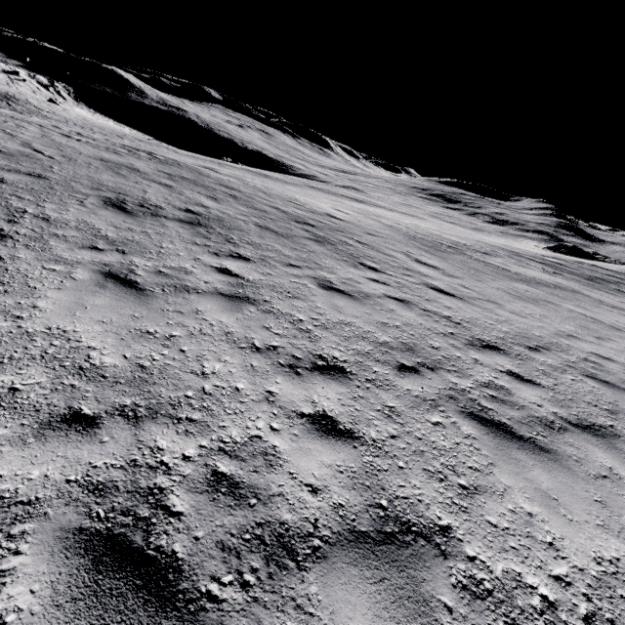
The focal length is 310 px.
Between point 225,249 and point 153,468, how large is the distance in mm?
5763

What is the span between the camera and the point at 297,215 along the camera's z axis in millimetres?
13375

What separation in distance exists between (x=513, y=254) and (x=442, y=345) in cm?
2139

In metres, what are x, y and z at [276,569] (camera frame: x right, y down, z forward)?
(-0.24, 1.70, 2.07)

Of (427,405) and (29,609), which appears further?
(427,405)

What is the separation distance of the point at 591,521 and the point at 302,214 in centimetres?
1297

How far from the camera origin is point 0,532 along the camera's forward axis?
6.15 ft

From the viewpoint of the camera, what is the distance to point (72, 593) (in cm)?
173

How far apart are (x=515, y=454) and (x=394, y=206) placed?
71.0m

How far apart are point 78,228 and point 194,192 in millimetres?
5897

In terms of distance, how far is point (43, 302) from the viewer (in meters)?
3.90

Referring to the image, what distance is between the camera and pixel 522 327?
27.0ft

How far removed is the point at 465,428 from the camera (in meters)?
3.88

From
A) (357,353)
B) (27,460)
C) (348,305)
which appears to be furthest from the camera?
(348,305)

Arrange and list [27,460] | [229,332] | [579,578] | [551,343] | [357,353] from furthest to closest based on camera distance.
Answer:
[551,343] > [357,353] > [229,332] > [579,578] > [27,460]

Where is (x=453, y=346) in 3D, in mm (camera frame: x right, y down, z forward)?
(2722, 650, 6027)

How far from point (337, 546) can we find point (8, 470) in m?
2.39

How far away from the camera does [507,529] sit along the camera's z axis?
2762mm

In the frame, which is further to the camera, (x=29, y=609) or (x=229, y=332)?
(x=229, y=332)

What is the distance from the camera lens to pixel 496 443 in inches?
148

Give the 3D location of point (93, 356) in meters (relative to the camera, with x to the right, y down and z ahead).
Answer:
(-2.33, 0.47, 3.32)

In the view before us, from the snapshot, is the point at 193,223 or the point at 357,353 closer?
the point at 357,353

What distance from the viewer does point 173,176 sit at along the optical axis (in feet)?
42.0
